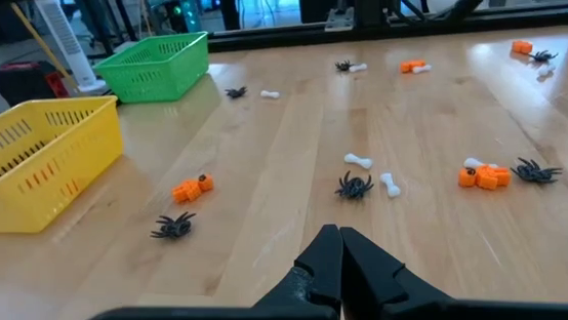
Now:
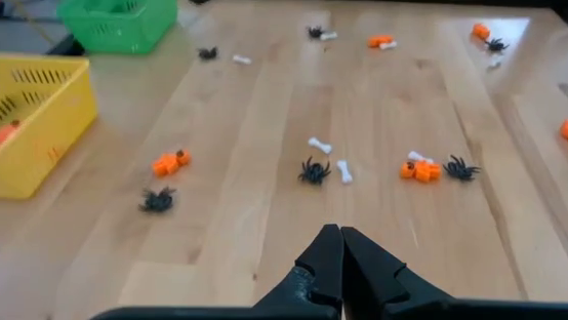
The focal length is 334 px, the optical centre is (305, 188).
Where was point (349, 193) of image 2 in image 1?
[398, 206]
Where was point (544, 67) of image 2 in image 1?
out of view
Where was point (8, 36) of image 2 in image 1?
hidden
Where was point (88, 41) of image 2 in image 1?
[123, 92]
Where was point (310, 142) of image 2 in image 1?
[346, 158]
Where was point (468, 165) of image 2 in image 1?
[543, 167]
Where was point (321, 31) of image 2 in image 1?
[350, 64]
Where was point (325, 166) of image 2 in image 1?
[366, 180]
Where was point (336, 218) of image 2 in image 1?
[385, 234]
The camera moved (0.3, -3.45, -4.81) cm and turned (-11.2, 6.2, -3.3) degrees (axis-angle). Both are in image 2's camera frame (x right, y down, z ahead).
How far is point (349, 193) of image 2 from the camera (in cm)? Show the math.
Match in image 1: (398, 206)
Lens distortion: small
With the camera's turn undone = (398, 206) rotated by (11.2, -6.2, 3.3) degrees = (361, 145)
Shift in y = 145 - 193 = -48 px
Pixels from centre = 145 - 188 = -43 px
Depth = (focal length * move down - pixels from centre * move ahead) / shift = (334 * (-3.45) - (-43) * (-4.81)) / (-48) = (-1152.3 - 206.83) / (-48) = -1359.13 / (-48) = 28.3 cm
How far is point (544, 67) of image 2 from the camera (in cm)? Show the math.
Match in image 1: out of view, so can't triangulate
Depth by eye: about 43.3 cm
